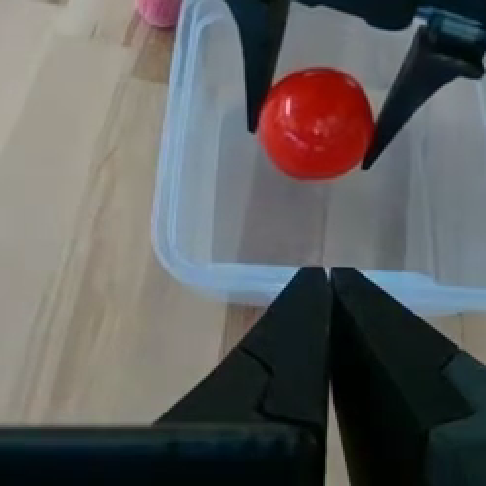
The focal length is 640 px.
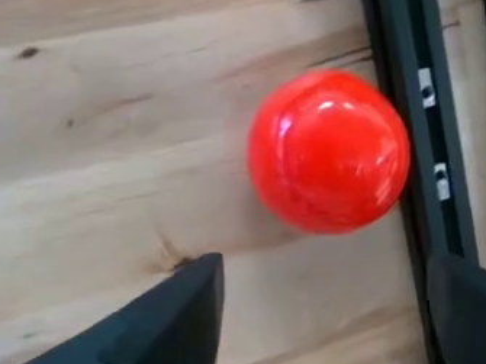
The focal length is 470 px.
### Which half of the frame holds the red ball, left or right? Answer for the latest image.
right

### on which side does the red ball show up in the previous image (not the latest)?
right

